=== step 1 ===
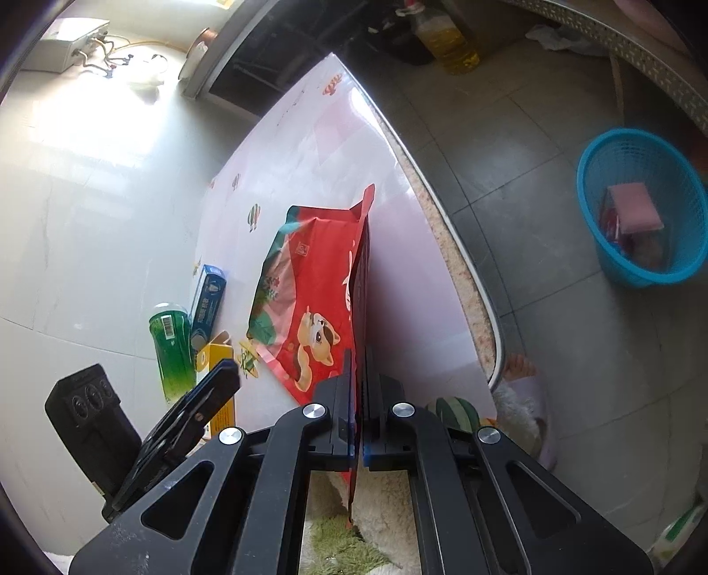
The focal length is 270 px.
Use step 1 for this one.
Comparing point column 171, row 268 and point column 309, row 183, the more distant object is point column 171, row 268.
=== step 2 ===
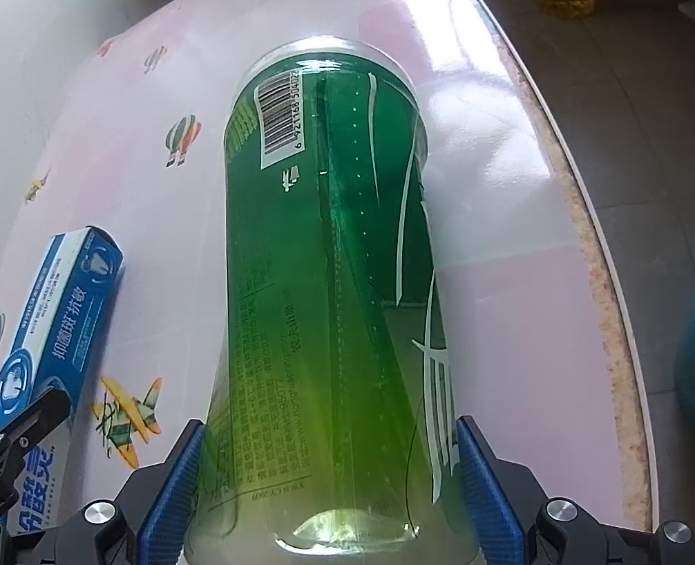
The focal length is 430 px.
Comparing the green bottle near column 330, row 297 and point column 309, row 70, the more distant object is point column 309, row 70.
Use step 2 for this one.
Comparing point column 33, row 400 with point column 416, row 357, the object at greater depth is point column 33, row 400.
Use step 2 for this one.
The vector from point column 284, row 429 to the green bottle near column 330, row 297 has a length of 34 millimeters.
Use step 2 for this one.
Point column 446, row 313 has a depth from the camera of 153 millimeters.
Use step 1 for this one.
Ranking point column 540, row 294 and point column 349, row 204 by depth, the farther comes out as point column 540, row 294.
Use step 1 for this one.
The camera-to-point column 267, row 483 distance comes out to 47 millimeters.
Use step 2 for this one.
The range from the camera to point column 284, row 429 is 93 millimeters.
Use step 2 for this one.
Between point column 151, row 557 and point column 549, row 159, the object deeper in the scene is point column 549, row 159.
